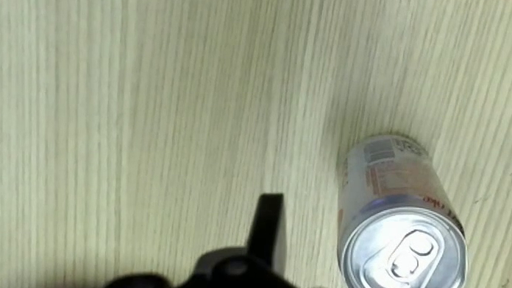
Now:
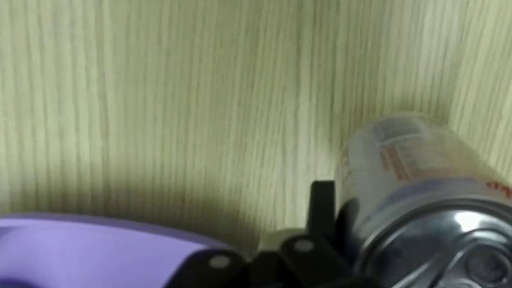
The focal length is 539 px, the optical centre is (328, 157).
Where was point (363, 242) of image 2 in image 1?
moved
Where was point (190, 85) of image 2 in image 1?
[181, 209]
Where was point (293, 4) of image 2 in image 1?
[259, 158]
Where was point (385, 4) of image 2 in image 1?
[324, 161]
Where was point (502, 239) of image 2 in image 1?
moved
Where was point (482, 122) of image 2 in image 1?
hidden
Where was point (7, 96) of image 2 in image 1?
[48, 209]
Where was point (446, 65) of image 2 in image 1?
hidden
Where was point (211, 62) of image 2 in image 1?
[197, 194]
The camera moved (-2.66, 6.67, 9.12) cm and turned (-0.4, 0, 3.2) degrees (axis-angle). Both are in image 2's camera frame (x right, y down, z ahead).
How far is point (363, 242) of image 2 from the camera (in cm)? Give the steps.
In image 1: it moved, so can't triangulate
Depth: about 13.1 cm
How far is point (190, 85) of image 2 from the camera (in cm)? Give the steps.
In image 1: (181, 209)
Lens distortion: small
Corrected for the turn = (181, 209) rotated by (0.4, 0, -3.2) degrees = (184, 213)
Disparity in y = 213 - 85 = 128 px
Pixels from centre = 213 - 157 = 56 px
Depth = (focal length * move down - pixels from centre * move ahead) / disparity = (539 * 6.67 - 56 * 9.12) / 128 = (3595.13 - 510.72) / 128 = 3084.41 / 128 = 24.1 cm
